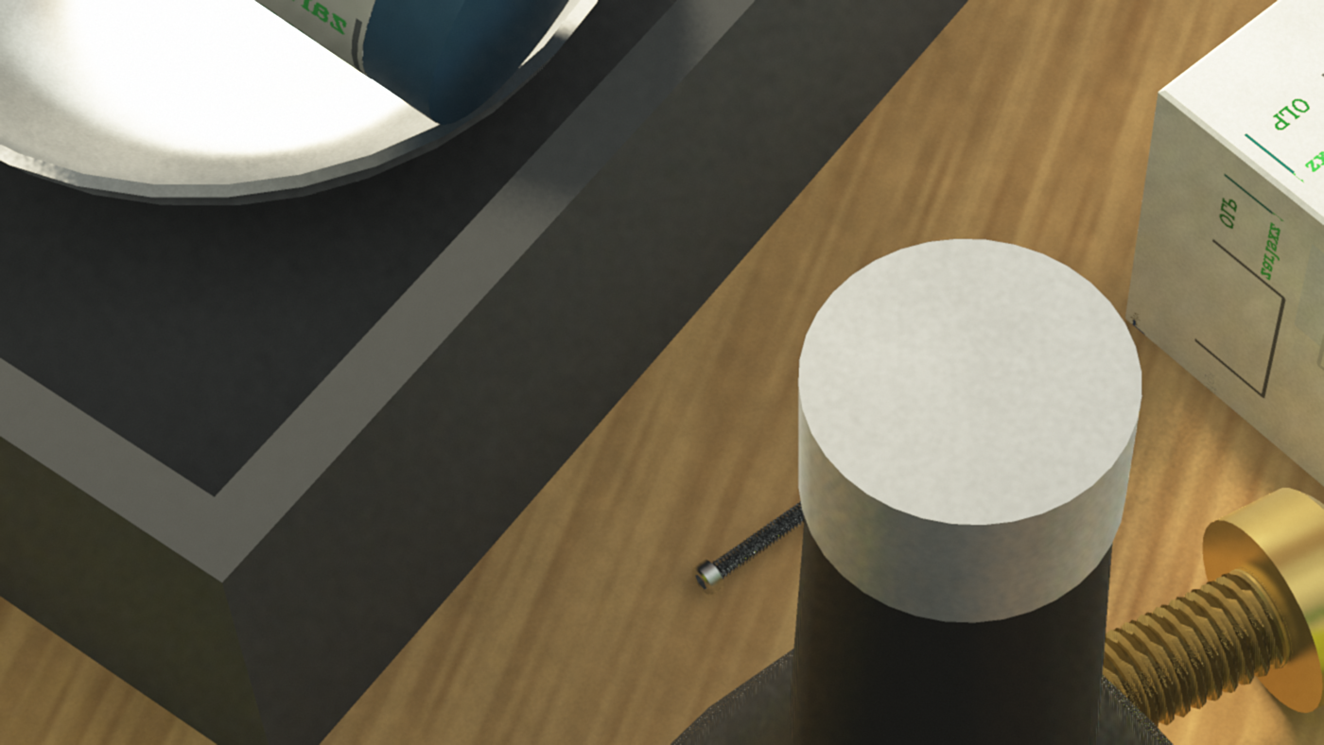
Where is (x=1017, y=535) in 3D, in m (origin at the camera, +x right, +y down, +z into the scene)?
(0.030, 0.014, 0.287)

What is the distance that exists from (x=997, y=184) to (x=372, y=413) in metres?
0.17

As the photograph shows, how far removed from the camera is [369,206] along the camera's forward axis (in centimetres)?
67.7

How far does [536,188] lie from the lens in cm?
58.8

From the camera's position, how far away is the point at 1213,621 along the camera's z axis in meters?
0.59

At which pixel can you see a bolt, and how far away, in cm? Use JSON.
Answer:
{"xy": [746, 550], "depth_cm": 62.7}

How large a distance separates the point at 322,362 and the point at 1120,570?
160 mm

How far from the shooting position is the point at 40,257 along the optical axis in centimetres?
67.2

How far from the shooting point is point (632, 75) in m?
0.60

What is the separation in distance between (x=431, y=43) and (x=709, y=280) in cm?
9.3

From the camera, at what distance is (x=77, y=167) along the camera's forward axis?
2.158 ft

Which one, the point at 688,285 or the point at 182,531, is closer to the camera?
the point at 182,531

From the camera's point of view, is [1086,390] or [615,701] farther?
[615,701]

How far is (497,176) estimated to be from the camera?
2.230ft

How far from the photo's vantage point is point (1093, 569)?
30.5 cm

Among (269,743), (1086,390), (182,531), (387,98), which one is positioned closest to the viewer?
(1086,390)

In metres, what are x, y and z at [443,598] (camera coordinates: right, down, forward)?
(-0.041, 0.042, 0.628)

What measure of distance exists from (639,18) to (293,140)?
0.08 metres
